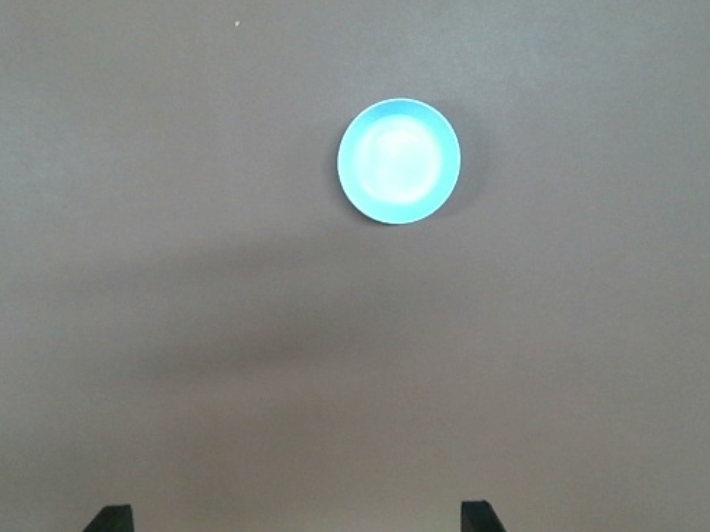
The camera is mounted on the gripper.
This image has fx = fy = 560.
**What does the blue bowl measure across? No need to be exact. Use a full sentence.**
The breadth of the blue bowl is about 12 cm.

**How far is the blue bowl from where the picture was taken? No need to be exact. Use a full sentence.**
The blue bowl sits 57 cm from the camera.

